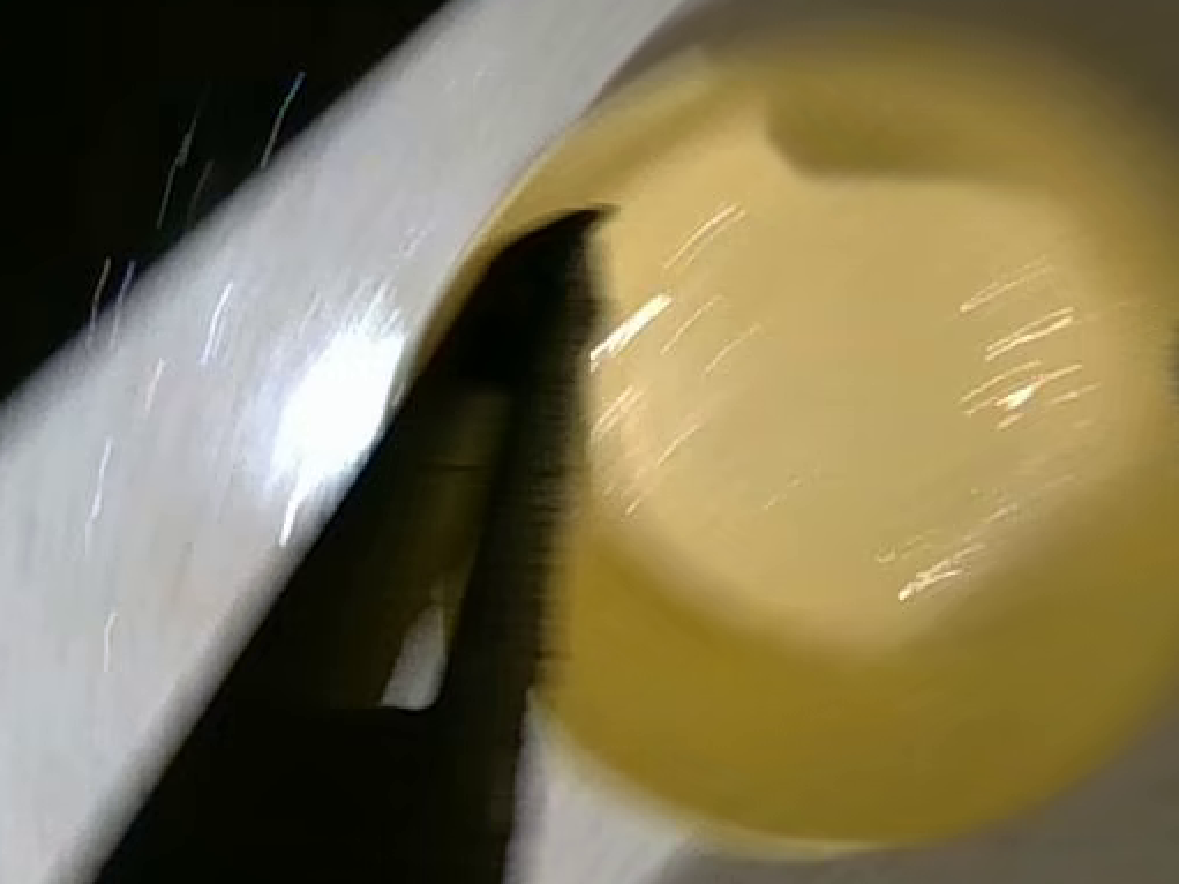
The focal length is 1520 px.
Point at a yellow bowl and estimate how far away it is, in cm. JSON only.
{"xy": [889, 612], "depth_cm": 26.3}
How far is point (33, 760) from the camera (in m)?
0.281
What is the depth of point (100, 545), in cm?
27.2
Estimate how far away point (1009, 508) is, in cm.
25.9
